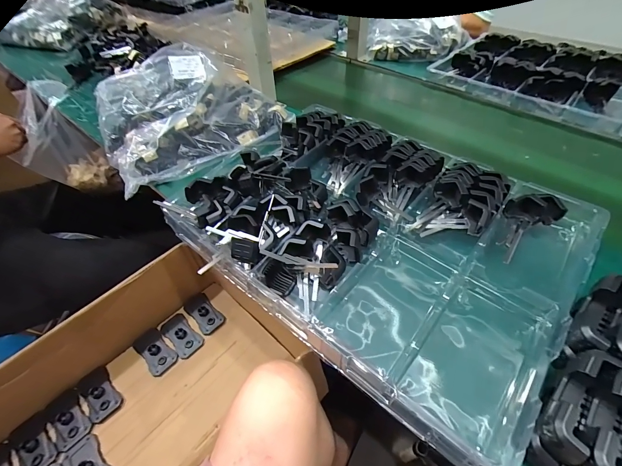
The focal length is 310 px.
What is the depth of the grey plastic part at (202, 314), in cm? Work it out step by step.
Edge pixels: (191, 297), (217, 329)
True size ~ 10.2 cm
Size in the image = sqrt((217 - 191)**2 + (329 - 297)**2) = 41 px
Distance = focal length * true size / size in the image = 310 * 10.2 / 41 = 77.1 cm
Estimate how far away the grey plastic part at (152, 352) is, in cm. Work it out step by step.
Edge pixels: (141, 335), (168, 369)
True size ~ 9.9 cm
Size in the image = sqrt((168 - 141)**2 + (369 - 335)**2) = 43 px
Distance = focal length * true size / size in the image = 310 * 9.9 / 43 = 71.4 cm
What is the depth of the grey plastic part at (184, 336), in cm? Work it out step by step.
Edge pixels: (167, 320), (195, 352)
True size ~ 9.9 cm
Size in the image = sqrt((195 - 167)**2 + (352 - 320)**2) = 43 px
Distance = focal length * true size / size in the image = 310 * 9.9 / 43 = 71.4 cm
